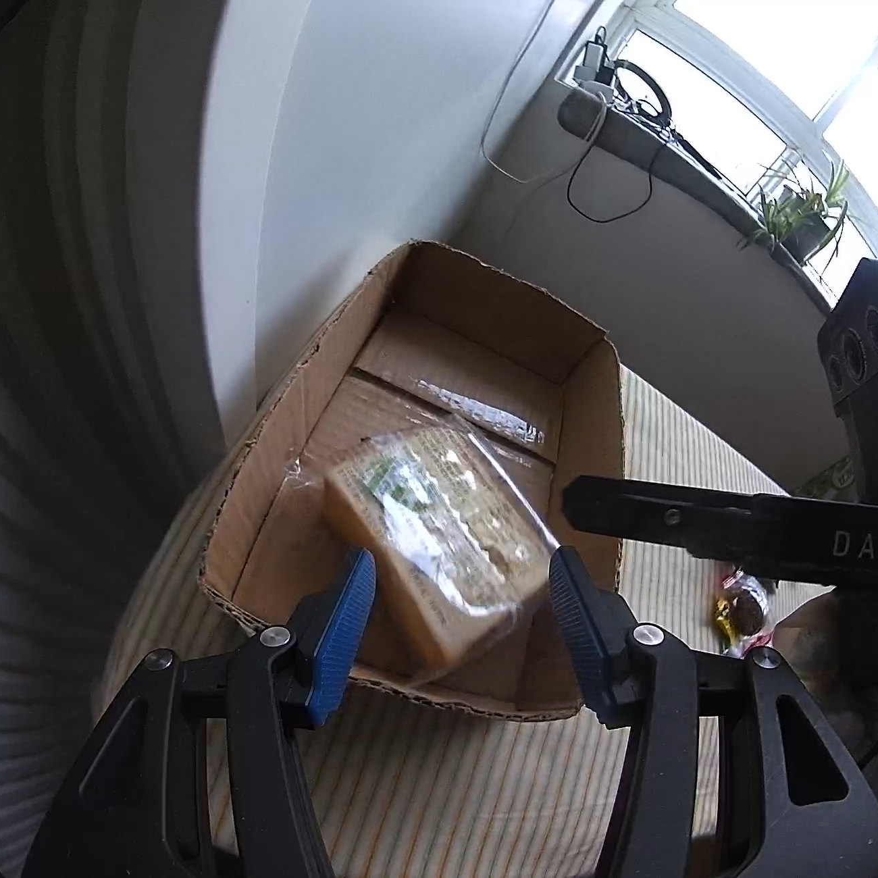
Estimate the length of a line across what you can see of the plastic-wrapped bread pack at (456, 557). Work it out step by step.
Physical size ≈ 11.0 cm
Opposite edges: (390, 434), (500, 638)
Size in the image = sqrt((500 - 390)^2 + (638 - 434)^2) = 232 px
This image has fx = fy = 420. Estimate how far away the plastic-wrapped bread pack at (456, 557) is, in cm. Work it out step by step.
Distance = focal length * physical size / size in the image = 420 * 11.0 / 232 = 19.9 cm
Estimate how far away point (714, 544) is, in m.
0.096
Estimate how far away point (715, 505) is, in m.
0.097
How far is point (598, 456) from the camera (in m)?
0.244
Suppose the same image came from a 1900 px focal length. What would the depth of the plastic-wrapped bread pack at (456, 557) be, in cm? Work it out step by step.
Distance = focal length * physical size / size in the image = 1900 * 11.0 / 232 = 90.1 cm
